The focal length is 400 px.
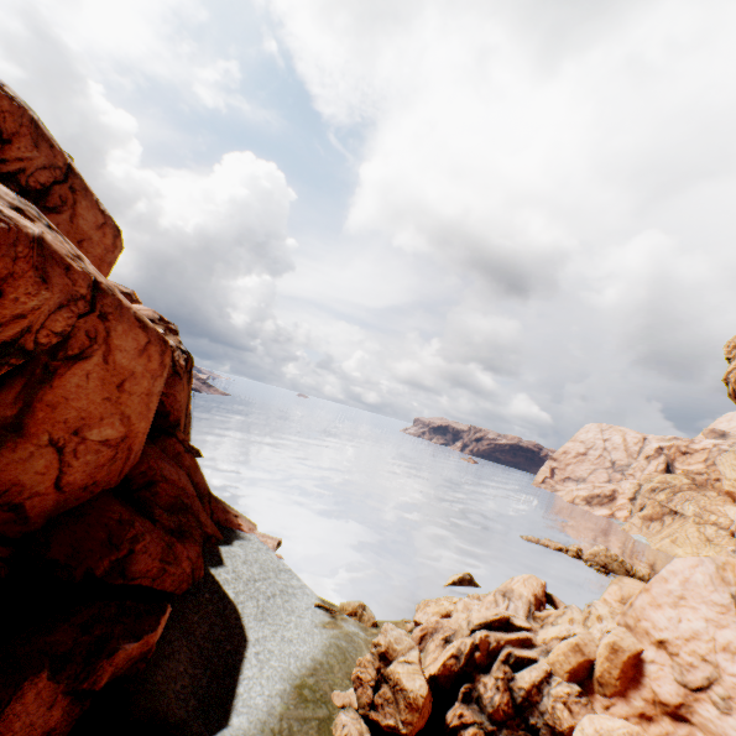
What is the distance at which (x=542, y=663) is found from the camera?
54.7 ft

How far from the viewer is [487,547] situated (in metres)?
48.1

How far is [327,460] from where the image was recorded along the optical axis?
7633 cm

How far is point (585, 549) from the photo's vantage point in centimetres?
6126

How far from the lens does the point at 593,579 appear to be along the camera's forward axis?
46.9 m

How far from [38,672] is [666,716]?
19159 mm

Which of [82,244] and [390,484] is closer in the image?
[82,244]

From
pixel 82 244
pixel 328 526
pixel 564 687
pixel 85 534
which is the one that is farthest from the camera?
pixel 328 526

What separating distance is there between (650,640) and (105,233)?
4086 centimetres

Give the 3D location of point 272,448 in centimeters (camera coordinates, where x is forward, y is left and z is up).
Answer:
(7359, 1787, -1498)

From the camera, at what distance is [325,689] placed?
16567mm

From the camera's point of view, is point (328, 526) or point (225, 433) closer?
point (328, 526)

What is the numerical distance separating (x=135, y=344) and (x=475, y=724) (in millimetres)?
22803

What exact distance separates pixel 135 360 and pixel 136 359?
0.13m

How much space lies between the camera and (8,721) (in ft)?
27.8

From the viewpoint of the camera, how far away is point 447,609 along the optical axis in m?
23.3

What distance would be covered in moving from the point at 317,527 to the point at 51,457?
26535mm

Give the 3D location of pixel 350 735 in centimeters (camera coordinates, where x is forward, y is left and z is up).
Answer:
(1444, 65, -1319)

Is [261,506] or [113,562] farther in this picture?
[261,506]

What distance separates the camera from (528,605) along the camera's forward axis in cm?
2067

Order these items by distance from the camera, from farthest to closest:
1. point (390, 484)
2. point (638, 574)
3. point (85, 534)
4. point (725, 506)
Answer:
point (725, 506)
point (390, 484)
point (638, 574)
point (85, 534)

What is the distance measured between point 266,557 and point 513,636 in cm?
1718

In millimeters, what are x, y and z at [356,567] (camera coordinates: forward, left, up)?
(32079, 951, -16003)
